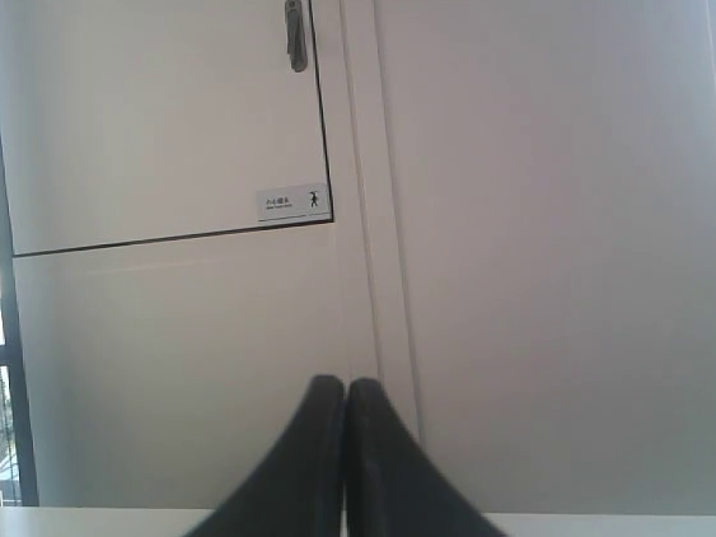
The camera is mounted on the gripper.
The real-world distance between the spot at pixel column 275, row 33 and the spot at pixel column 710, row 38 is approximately 68.5 centimetres.
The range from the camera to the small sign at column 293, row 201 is 112.6 centimetres.
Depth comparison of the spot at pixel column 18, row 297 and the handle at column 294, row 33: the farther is the spot at pixel column 18, row 297.
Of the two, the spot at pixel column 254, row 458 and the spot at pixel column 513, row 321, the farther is the spot at pixel column 254, row 458.
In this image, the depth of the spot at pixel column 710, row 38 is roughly 89.6 centimetres.
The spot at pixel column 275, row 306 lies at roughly 115.0 centimetres from the camera.
